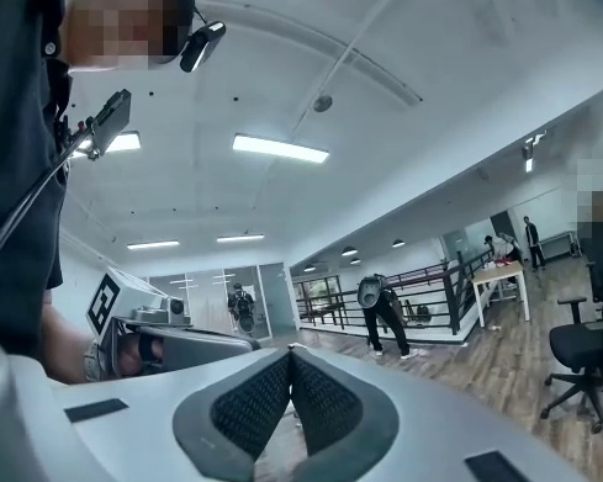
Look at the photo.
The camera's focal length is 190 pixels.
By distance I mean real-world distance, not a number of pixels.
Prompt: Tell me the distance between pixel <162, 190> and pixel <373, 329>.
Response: ~15.5 feet

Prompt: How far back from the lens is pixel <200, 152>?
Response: ~9.0 feet

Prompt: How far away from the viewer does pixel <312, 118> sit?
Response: ~8.6 feet

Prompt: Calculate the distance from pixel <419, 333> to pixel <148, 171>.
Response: ~18.0 feet

